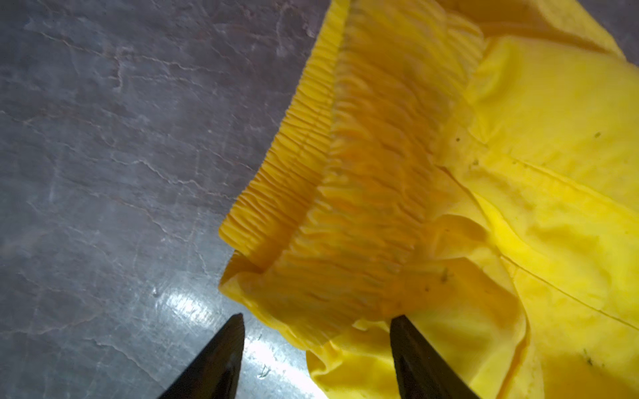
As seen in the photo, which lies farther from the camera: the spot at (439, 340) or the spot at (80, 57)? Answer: The spot at (80, 57).
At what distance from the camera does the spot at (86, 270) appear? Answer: 124 millimeters.
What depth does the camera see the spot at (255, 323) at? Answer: 135 millimeters.
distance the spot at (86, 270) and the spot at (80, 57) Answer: 107 millimeters.
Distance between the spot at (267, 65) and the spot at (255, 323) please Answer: 141 millimeters.
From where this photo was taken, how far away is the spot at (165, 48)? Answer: 120 millimeters.
